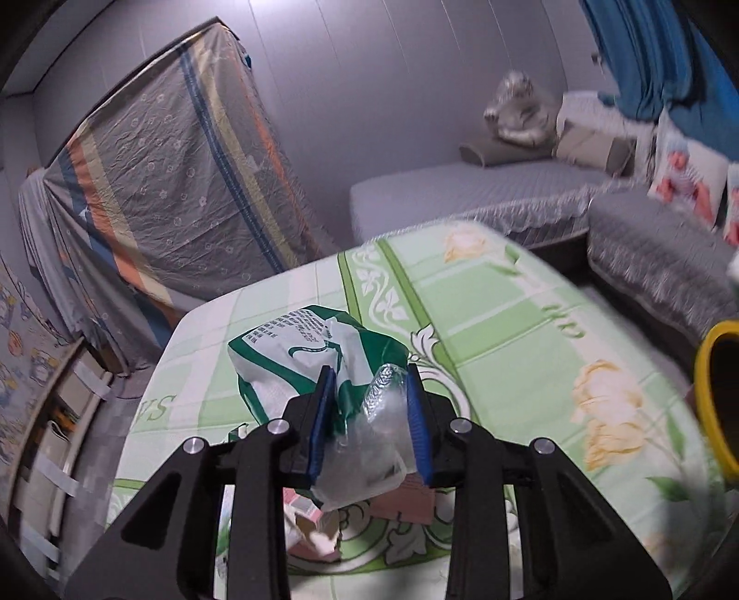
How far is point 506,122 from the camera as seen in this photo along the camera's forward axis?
4.388 feet

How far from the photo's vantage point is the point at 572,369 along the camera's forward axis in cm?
22.2

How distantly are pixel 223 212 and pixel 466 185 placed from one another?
1.125m

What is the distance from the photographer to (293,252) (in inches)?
51.40

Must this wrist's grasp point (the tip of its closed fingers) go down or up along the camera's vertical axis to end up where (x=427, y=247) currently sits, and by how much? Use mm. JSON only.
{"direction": "up", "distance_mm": 128}

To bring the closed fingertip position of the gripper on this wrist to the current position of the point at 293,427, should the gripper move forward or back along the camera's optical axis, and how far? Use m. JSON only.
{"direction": "back", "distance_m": 0.055}

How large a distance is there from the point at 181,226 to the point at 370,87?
4.329ft

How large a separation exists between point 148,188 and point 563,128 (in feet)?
7.971

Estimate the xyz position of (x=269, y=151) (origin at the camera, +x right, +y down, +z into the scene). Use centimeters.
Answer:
(-44.0, -65.4, 107.1)

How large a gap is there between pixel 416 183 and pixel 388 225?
1.756 feet

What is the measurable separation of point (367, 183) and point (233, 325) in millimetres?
1394

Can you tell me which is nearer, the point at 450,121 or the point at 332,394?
the point at 332,394

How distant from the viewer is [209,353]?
41.8cm

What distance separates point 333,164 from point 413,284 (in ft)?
4.756

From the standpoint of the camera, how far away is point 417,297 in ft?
1.285

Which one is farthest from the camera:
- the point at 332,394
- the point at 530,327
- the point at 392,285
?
the point at 392,285

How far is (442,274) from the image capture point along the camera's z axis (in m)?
0.415

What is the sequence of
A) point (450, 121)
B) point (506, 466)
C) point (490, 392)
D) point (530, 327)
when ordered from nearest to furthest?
point (506, 466) < point (490, 392) < point (530, 327) < point (450, 121)

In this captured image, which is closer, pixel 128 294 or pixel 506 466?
pixel 506 466

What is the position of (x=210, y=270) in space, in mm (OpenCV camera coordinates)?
(-801, -149, 1266)

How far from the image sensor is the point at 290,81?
49.52 inches

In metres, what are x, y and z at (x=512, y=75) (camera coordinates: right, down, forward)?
(0.848, -1.327, 1.116)

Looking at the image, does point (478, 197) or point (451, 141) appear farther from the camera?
point (451, 141)

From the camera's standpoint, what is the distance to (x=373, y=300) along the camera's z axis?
418 millimetres

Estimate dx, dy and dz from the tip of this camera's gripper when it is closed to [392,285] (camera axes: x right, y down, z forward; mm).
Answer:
(36, -57, 300)

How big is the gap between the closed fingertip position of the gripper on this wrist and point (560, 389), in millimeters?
203

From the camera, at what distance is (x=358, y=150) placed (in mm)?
1563
